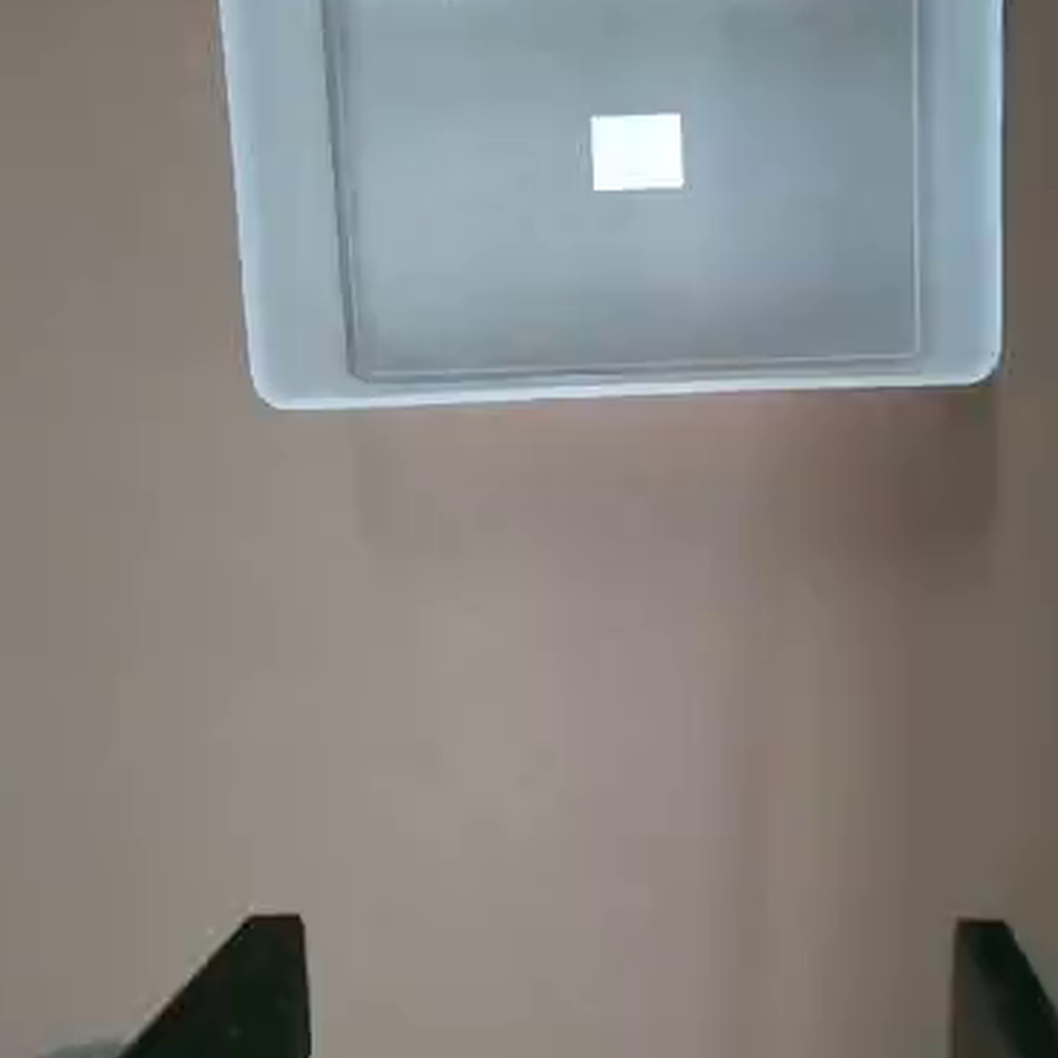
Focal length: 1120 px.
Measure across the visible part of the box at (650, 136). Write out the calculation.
Physical size ≈ 32.9 cm
Edges: (234, 136), (998, 136)
Size in the image = 998 − 234 = 764 px
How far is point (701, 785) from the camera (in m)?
0.61
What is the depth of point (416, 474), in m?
0.59
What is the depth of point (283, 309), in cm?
51.2
